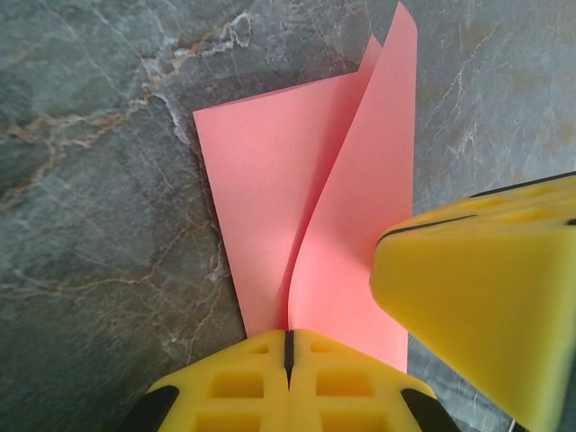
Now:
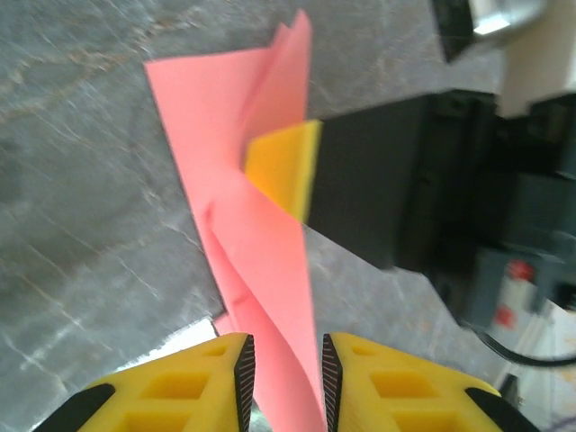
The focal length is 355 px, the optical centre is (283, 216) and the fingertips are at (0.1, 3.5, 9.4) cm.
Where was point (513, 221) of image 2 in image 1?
out of view
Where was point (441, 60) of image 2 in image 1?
[513, 64]
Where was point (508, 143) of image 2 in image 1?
out of view
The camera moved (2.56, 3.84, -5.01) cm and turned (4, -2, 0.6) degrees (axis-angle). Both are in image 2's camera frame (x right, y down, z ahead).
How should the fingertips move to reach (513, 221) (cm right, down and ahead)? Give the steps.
In image 1: out of view, so can't triangulate
Depth by eye: about 8.8 cm
Right of the camera = (x - centre x) * depth / focal length = (513 - 283) * 8.8 / 355 = 5.7 cm
Down from the camera = (y - centre y) * depth / focal length = (221 - 216) * 8.8 / 355 = 0.1 cm
Offset = (right, down, depth) - fingertips = (5.7, 0.1, 8.8) - (0.1, 3.5, 9.4) = (5.6, -3.4, -0.6) cm
If I closed now, would that point be between the fingertips? no
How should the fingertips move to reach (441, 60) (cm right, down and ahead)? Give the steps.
In image 1: (513, 64)
Lens distortion: small
Corrected for the turn = (513, 64) rotated by (-4, 2, -0.6) degrees = (523, 87)
Disparity in x = 523 - 441 = 82 px
Pixels from centre = 523 - 283 = 240 px
Depth = (focal length * move right - pixels from centre * move ahead) / disparity = (355 * 2.56 - 240 * (-5.01)) / 82 = (908.8 - (-1202.4)) / 82 = 2111.2 / 82 = 25.7 cm
Right of the camera = (x - centre x) * depth / focal length = (441 - 283) * 25.7 / 355 = 11.4 cm
Down from the camera = (y - centre y) * depth / focal length = (60 - 216) * 25.7 / 355 = -11.3 cm
Offset = (right, down, depth) - fingertips = (11.4, -11.3, 25.7) - (0.1, 3.5, 9.4) = (11.3, -14.8, 16.3) cm
If I closed now, would that point be between the fingertips? no
